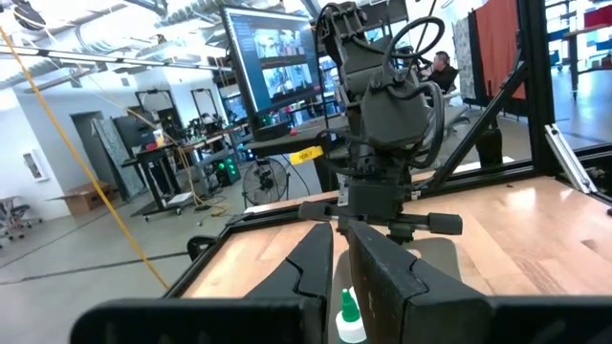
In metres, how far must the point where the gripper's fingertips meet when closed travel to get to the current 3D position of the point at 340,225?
0.26

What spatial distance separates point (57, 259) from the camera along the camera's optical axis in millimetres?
3667

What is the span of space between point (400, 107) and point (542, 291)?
0.29 meters

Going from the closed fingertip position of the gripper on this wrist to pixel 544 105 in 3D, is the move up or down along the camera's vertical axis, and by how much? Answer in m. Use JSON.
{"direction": "up", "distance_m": 0.159}

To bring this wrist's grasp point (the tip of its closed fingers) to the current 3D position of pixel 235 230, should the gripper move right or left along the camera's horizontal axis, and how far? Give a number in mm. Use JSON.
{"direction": "left", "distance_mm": 197}

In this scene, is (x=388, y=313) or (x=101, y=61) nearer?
(x=388, y=313)

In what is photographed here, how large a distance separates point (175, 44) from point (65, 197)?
10.623 ft

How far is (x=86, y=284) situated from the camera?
109.40 inches

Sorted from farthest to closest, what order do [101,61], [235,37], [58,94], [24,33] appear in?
[58,94] → [101,61] → [24,33] → [235,37]

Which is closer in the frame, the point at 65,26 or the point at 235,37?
the point at 235,37

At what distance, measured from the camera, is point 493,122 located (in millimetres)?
725

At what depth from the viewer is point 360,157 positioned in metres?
0.36

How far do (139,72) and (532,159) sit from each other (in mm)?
5968

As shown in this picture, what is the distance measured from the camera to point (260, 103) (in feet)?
4.21

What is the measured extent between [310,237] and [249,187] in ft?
11.50

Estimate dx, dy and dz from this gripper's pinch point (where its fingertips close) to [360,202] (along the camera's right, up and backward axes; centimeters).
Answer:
(4.4, -0.8, -21.0)

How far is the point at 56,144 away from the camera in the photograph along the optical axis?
5.36 meters

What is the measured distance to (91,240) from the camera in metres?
4.06

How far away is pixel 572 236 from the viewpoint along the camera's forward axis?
44.4 cm

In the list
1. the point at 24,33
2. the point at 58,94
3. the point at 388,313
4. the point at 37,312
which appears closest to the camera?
the point at 388,313

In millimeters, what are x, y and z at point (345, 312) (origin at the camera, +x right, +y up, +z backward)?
(31, -116, -260)

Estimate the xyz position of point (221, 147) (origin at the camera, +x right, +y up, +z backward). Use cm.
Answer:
(-144.3, 46.1, -514.5)

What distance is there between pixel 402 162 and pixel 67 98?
6.53m

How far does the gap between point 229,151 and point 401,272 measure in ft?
16.48

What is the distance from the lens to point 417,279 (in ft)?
0.21

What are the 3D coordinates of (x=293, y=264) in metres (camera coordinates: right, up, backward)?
(-0.004, -0.021, -0.073)
